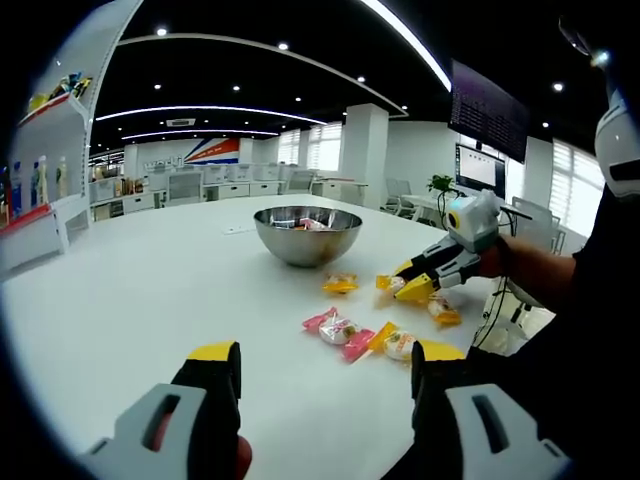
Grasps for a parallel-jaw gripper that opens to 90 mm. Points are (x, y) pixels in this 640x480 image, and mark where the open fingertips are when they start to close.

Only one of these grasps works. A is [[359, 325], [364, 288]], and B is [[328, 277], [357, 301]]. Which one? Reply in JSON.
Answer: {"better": "B", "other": "slips"}

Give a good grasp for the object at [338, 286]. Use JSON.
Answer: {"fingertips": [[321, 283], [360, 288]]}

